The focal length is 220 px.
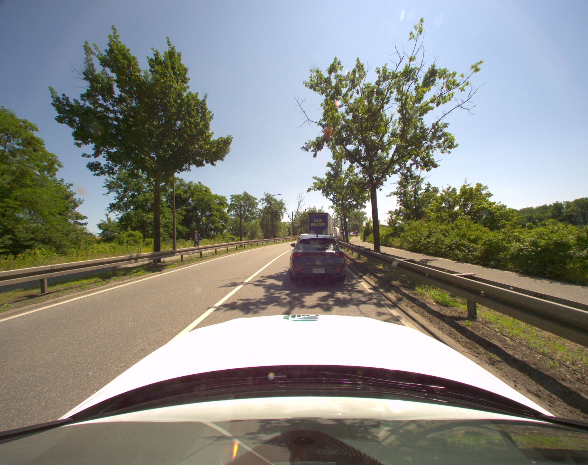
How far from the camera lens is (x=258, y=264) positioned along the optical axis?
1066 cm

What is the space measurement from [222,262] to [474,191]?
1507cm

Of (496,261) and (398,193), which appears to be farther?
(398,193)

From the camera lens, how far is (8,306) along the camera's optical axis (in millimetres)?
4542

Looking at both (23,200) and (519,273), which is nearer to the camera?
(519,273)

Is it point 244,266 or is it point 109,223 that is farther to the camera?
point 109,223

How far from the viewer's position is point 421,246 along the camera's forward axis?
12.2m

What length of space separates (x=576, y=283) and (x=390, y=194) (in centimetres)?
1580

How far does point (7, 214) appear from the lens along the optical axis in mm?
15701

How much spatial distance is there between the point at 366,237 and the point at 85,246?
28.7 m

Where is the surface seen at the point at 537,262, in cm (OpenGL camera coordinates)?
(648, -83, -595)

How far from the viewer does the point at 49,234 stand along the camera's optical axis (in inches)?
634

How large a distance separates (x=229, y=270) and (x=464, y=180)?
14.9 metres

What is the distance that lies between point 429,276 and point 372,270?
11.6ft

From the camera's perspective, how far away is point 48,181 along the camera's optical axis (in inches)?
693

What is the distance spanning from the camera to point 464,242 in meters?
8.92

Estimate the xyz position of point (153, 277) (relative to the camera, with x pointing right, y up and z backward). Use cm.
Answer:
(-508, -160, -773)

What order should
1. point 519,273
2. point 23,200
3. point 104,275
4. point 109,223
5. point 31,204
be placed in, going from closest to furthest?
point 519,273 → point 104,275 → point 23,200 → point 31,204 → point 109,223

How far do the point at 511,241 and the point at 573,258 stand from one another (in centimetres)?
122

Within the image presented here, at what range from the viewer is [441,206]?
13.7m

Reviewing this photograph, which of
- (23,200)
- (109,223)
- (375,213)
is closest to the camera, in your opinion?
(375,213)

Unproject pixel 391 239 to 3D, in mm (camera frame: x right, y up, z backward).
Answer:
(7313, -652, -17274)

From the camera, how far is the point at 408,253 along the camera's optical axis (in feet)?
40.8
